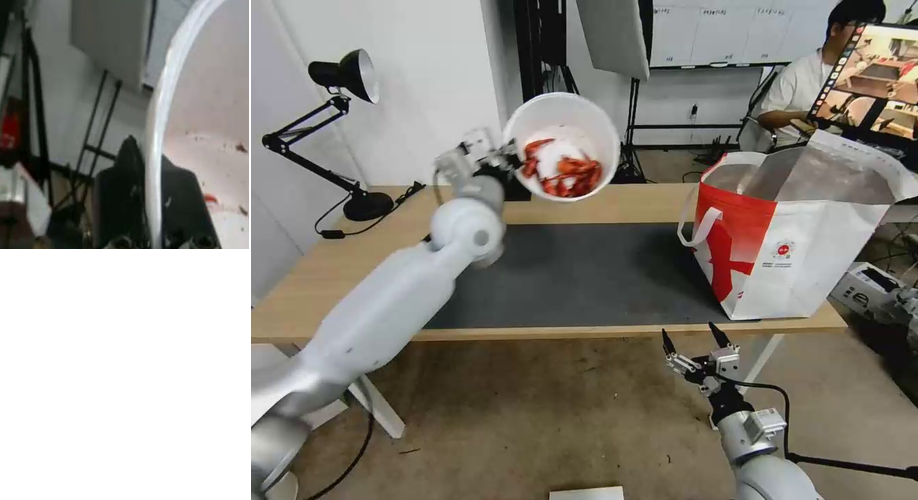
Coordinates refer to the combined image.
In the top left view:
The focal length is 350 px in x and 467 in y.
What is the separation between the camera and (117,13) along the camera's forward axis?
5.201 feet

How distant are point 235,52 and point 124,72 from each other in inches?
57.33

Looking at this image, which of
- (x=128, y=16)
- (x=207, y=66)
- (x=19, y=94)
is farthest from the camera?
(x=19, y=94)

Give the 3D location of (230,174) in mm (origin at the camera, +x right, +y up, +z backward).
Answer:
(76, -27, -248)

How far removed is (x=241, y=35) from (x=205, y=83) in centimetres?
3.0

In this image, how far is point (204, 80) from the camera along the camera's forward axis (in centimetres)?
22.3

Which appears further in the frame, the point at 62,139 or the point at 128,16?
the point at 62,139

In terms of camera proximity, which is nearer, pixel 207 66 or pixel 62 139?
pixel 207 66

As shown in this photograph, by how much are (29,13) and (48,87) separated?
464mm

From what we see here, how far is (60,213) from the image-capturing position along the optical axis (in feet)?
7.71

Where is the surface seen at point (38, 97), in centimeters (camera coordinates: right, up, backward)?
(-66.1, 15.1, -261.9)

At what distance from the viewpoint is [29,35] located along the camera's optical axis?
2.59 m

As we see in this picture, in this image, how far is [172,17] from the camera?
267.0 centimetres

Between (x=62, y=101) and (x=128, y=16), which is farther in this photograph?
(x=62, y=101)

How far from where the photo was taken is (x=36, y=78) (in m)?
2.58

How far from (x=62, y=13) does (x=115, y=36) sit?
1.23 meters

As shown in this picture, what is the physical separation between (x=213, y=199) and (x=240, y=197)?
0.078ft

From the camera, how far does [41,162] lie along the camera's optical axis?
2594 mm

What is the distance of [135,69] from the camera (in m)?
1.61

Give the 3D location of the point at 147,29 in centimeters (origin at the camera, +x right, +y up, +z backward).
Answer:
(9.5, 30.2, -151.4)

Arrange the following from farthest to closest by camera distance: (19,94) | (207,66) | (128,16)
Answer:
(19,94)
(128,16)
(207,66)

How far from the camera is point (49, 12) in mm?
2702

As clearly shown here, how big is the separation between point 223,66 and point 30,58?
251.1cm
